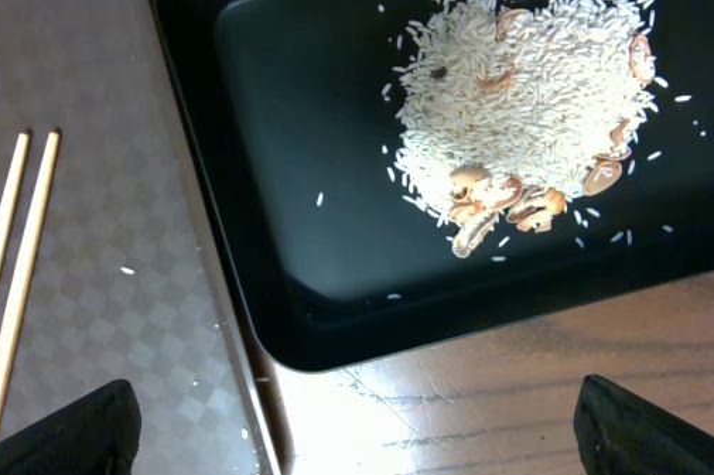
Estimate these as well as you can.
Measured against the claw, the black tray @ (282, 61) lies left.
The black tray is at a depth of 22.4 cm.
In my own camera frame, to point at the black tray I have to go up.
